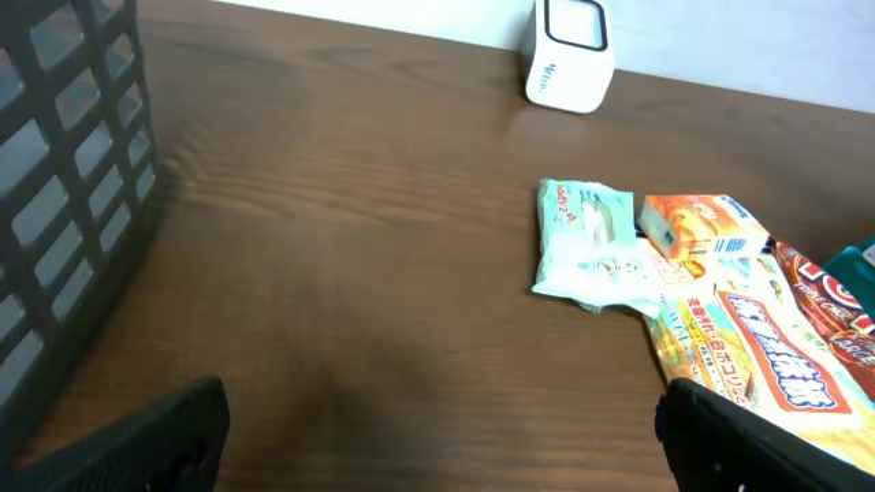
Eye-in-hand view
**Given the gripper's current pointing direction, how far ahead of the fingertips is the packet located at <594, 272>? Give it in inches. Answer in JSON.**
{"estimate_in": 7}

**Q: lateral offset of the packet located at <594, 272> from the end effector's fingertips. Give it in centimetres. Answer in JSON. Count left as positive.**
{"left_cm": -10}

